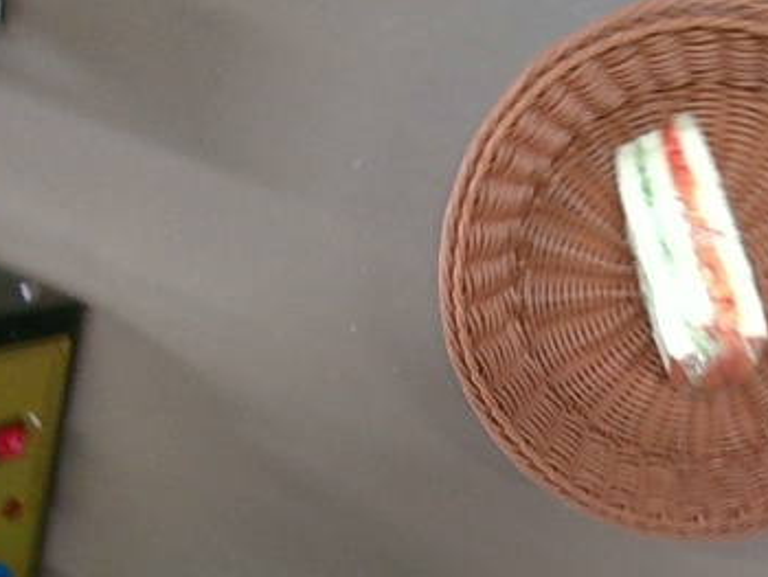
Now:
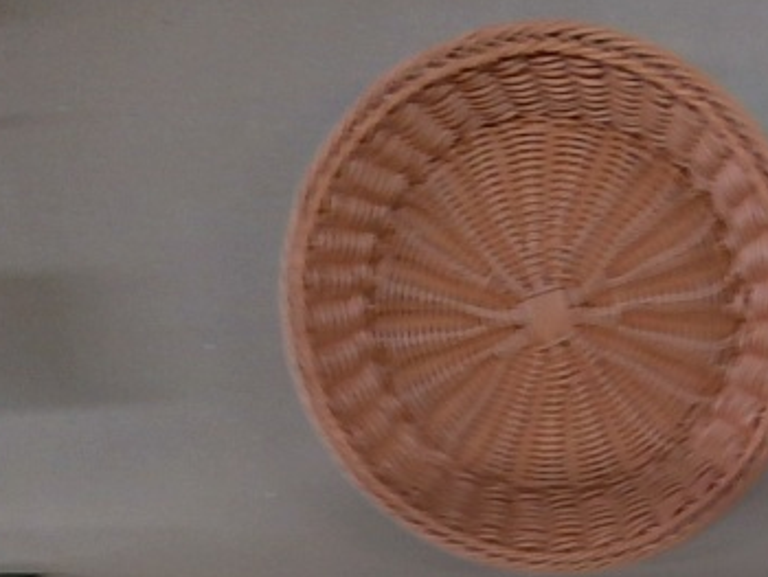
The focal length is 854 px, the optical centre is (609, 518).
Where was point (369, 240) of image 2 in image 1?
[564, 138]
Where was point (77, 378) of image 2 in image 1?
[210, 132]
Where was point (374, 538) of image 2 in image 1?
[434, 411]
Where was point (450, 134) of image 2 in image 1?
[687, 77]
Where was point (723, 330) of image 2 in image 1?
out of view
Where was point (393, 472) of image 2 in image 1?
[490, 365]
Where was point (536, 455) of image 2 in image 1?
[622, 404]
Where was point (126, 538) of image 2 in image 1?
[191, 307]
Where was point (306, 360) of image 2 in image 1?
[460, 227]
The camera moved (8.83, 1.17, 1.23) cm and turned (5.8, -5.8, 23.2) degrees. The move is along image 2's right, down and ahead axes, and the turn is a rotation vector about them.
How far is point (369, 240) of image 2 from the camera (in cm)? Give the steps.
In image 1: (564, 138)
Lens distortion: small
With the camera's turn undone = (564, 138) rotated by (-5.8, 5.8, -23.2) degrees = (526, 267)
Parallax in x = 526 - 369 = 157 px
Pixels from centre = 526 - 609 = -83 px
Depth = (focal length · move right - pixels from centre · move ahead) / parallax = (854 · 8.83 - (-83) · 1.23) / 157 = (7540.82 - (-102.09)) / 157 = 7642.91 / 157 = 48.7 cm
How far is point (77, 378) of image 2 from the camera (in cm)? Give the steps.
In image 1: (210, 132)
Lens distortion: small
With the camera's turn undone = (210, 132) rotated by (-5.8, 5.8, -23.2) degrees = (226, 400)
Parallax in x = 226 - 77 = 149 px
Pixels from centre = 226 - 609 = -383 px
Depth = (focal length · move right - pixels from centre · move ahead) / parallax = (854 · 8.83 - (-383) · 1.23) / 149 = (7540.82 - (-471.09)) / 149 = 8011.91 / 149 = 53.8 cm
